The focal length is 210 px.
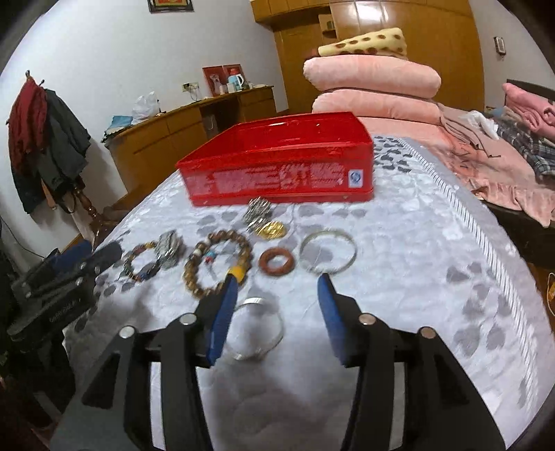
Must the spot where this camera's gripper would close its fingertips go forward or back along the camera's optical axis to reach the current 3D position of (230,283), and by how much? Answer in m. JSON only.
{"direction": "back", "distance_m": 0.024}

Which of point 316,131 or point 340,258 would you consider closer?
point 340,258

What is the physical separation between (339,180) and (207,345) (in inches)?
7.78

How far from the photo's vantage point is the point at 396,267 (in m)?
0.147

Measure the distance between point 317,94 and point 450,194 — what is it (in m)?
3.887

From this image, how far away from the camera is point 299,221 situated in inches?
8.54

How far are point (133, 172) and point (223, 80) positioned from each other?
5.982ft

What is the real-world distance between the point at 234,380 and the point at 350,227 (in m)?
0.162

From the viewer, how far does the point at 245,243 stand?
0.192 meters

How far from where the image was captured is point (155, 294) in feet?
0.548

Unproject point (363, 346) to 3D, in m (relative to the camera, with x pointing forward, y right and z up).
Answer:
(0.064, 0.031, -0.043)

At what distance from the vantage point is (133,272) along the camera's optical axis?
0.195 meters

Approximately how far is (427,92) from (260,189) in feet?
3.064

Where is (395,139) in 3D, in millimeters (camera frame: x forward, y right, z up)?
(384, 255, 191)

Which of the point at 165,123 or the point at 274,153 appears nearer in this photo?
the point at 274,153

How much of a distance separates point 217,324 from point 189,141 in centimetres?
188.4

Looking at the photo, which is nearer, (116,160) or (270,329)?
(270,329)

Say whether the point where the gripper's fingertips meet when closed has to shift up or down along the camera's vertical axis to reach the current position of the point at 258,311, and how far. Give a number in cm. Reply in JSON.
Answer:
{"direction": "down", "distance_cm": 2.3}

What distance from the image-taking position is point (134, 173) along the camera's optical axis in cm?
134.3

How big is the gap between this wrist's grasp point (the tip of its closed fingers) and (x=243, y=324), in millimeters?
40

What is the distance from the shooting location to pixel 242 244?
7.57 inches

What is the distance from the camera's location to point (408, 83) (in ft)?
2.028

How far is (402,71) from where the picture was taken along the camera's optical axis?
597 mm

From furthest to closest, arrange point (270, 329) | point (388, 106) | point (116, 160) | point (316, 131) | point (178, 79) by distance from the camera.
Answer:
point (178, 79) → point (116, 160) → point (388, 106) → point (316, 131) → point (270, 329)

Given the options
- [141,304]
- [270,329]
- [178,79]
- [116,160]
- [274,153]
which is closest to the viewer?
[270,329]

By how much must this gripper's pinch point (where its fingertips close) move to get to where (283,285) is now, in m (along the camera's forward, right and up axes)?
(0.030, 0.002, -0.007)

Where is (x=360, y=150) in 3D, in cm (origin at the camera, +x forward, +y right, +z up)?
(19.0, 8.1, 7.6)
